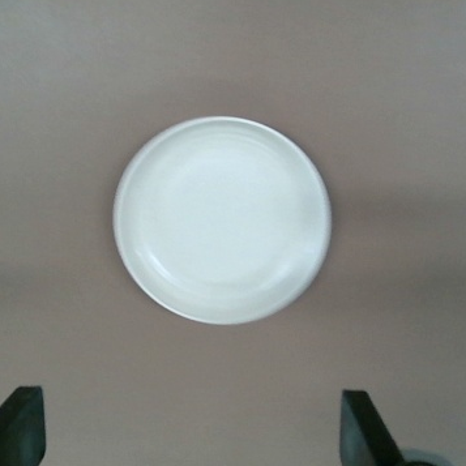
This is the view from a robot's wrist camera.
tool tip to the beige plate @ (223, 219), in tool frame
Tell me briefly.
Answer: The beige plate @ (223, 219) is 0.3 inches right, 0.8 inches up and 13.0 inches forward.
